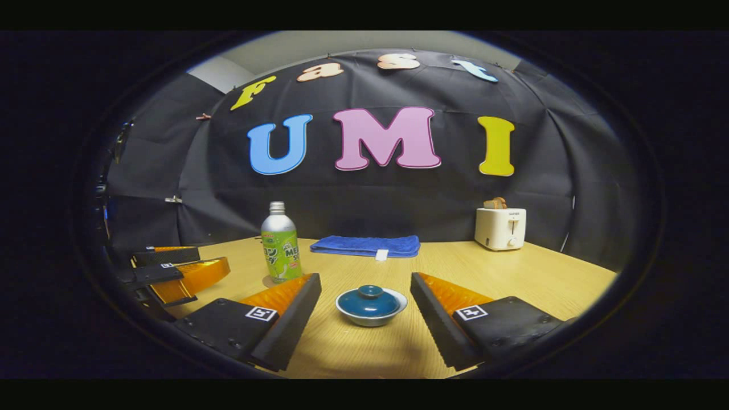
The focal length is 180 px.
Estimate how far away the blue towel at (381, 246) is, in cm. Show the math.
Actual size ≈ 37.5 cm
Edges: (310, 246), (420, 246)
Size in pixels = 420 - 310 = 110 px
Depth = focal length · actual size / size in pixels = 180 · 37.5 / 110 = 61.4 cm
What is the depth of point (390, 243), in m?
0.62
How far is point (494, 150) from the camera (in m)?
0.52
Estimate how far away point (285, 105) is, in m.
0.60
